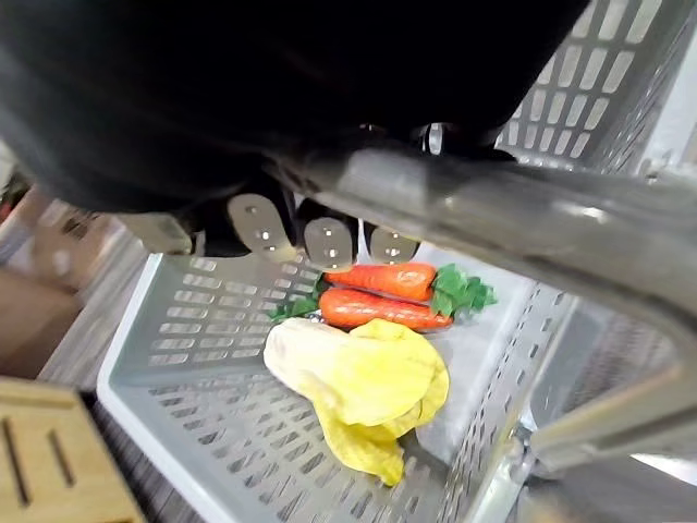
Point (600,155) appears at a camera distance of two hundred twenty-six millimetres.
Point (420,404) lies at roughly two hundred ninety-seven millimetres from the camera.
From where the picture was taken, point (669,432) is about sixty millimetres away.
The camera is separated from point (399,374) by two hundred ninety-two millimetres.
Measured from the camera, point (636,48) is one hundred eighty-three millimetres away.
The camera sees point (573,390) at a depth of one hundred fifty millimetres.
